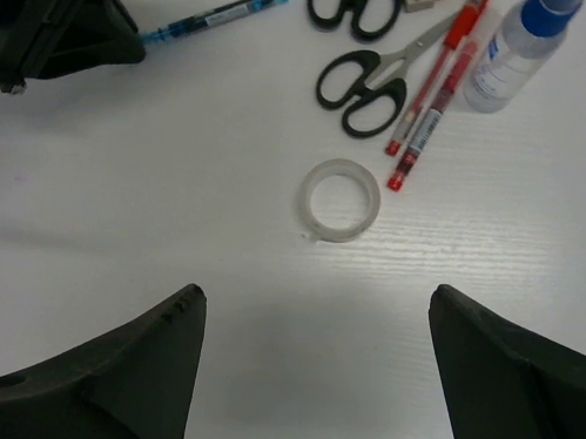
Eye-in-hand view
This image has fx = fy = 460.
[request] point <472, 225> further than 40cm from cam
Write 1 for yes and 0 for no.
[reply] 0
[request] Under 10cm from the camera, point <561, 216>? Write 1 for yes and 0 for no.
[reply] 0
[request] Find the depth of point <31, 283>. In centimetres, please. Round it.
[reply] 32cm
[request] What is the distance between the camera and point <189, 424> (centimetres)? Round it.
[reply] 29cm
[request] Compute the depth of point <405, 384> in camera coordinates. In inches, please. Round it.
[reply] 11in
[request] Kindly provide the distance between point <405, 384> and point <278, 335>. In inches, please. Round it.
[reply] 3in
